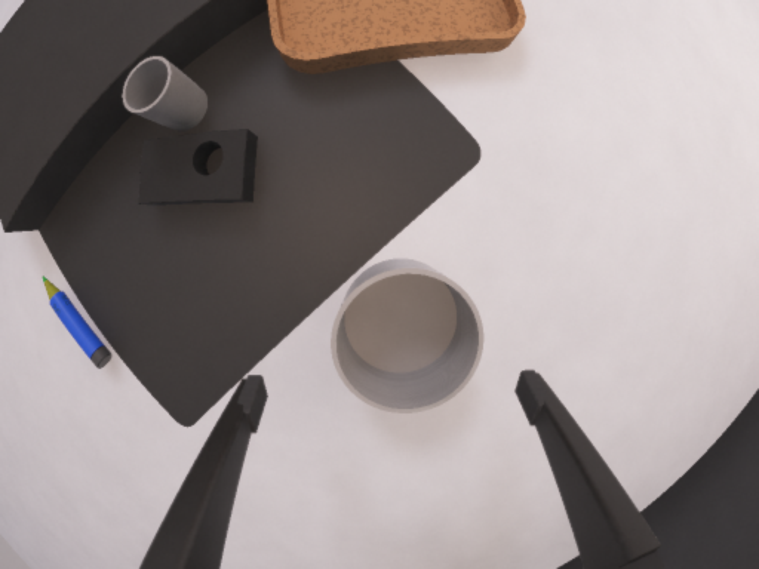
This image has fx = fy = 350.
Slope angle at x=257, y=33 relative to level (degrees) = 0°
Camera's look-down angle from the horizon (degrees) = 81°
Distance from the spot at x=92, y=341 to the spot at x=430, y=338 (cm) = 23.1 cm
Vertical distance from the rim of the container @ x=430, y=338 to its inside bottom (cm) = 4.2 cm
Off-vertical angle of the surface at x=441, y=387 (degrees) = 0°
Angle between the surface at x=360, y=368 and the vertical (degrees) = 1°
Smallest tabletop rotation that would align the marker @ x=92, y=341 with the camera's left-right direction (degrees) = 44°
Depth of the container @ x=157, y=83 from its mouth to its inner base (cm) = 4.4 cm
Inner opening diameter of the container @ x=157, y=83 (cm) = 2.9 cm
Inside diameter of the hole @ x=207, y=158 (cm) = 1.9 cm
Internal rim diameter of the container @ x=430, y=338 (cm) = 6.2 cm
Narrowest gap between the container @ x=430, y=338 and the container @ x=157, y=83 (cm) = 13.5 cm
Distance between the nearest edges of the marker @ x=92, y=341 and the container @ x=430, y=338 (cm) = 17.2 cm
